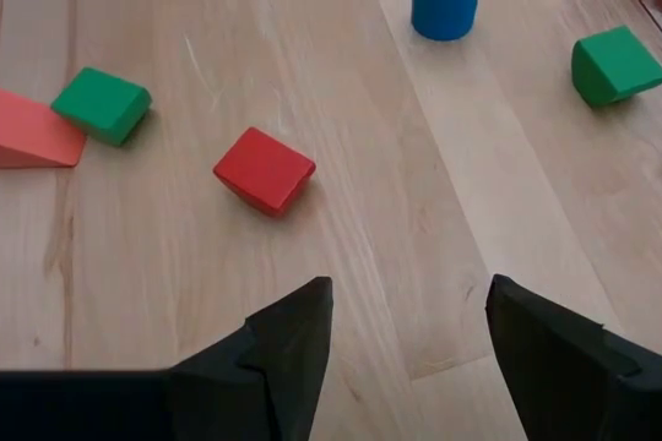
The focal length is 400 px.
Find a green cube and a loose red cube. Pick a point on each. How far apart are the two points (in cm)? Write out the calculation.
Green cube: pixel (99, 104), depth ≈ 19.9 cm
Loose red cube: pixel (264, 170), depth ≈ 18.2 cm
Offset across the image ≈ 9.5 cm
Depth offset = 19.9 - 18.2 = 1.7 cm
Straight-line distance = √(offset across the image² + depth offset²) = √(9.5² + 1.7²) = 9.7 cm
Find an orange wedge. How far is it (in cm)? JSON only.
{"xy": [25, 130], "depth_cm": 19.8}
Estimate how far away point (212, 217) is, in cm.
19.7
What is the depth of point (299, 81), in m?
0.228
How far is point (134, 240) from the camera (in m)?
0.194
